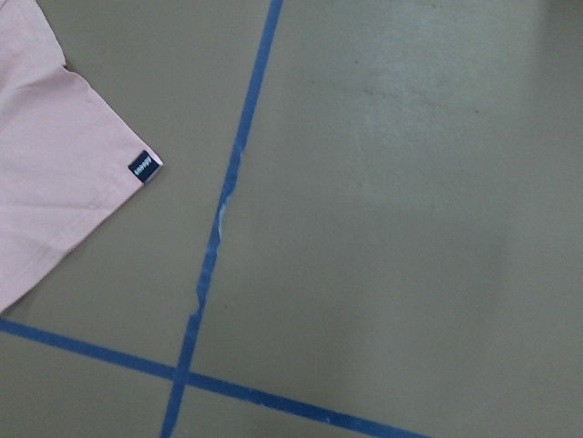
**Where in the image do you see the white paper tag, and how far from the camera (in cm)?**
Not found

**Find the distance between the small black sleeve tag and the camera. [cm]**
Roughly 34.4 centimetres

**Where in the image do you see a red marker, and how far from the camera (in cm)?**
Not in frame

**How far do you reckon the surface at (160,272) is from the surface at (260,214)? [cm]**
Roughly 9.1 centimetres

